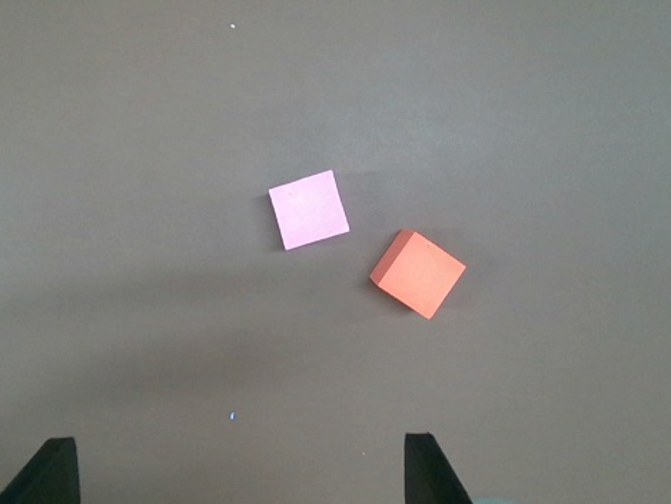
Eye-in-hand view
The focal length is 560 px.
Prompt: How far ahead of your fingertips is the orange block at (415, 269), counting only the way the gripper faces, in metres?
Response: 0.356 metres.

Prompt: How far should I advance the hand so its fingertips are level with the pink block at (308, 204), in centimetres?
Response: 36.4 centimetres.

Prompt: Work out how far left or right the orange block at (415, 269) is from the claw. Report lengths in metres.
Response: Right by 0.143 metres.

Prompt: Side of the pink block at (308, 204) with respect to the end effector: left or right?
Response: Right.

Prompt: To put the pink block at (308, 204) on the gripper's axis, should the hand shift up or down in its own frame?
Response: Up.

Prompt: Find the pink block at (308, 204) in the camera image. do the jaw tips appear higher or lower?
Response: Lower.

